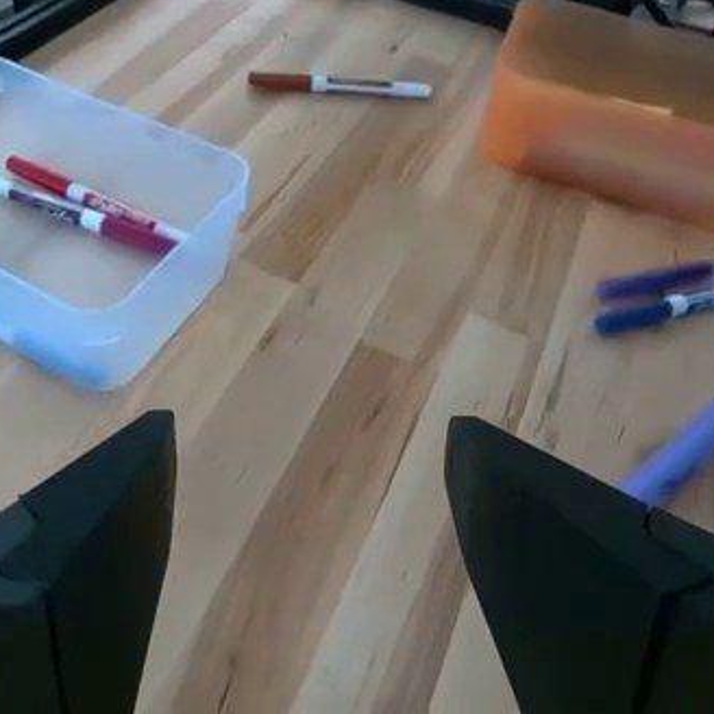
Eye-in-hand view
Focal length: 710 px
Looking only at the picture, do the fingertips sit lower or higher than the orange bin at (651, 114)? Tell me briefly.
In the picture, the fingertips appear lower than the orange bin at (651, 114).
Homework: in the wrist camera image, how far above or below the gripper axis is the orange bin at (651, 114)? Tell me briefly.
A correction of 33 mm up.
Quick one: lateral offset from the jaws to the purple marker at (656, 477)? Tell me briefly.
About 162 mm to the right, I think.
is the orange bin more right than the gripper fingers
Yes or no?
yes
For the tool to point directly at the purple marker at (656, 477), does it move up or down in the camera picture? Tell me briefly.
Go down to aim at the purple marker at (656, 477).
